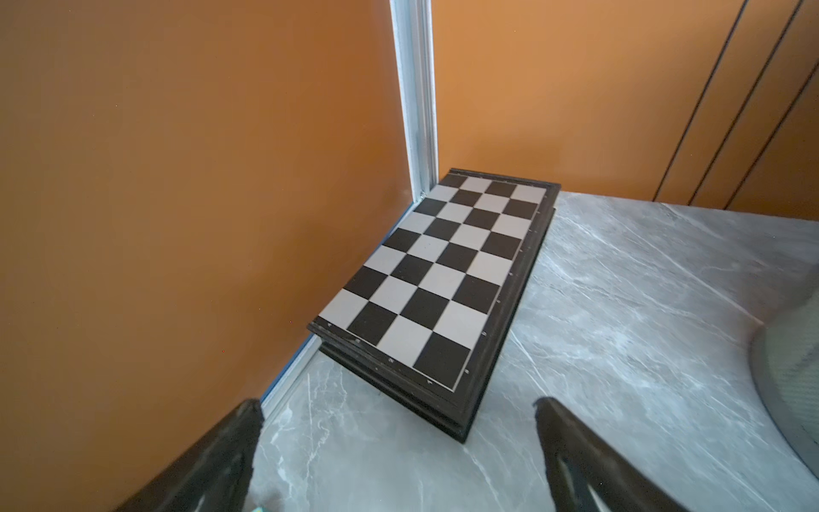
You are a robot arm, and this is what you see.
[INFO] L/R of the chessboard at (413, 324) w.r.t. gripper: right
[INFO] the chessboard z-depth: 25.4 cm
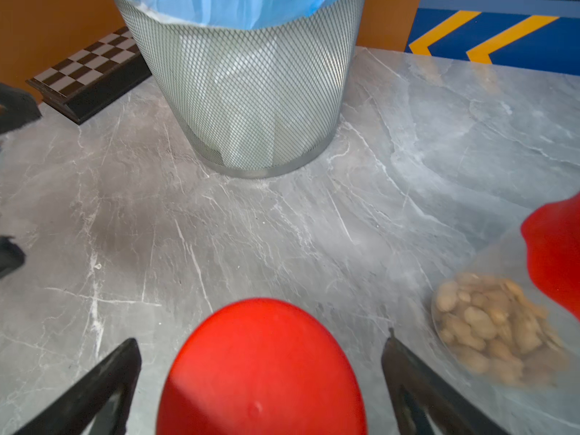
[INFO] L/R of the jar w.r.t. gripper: right
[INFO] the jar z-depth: 10.3 cm
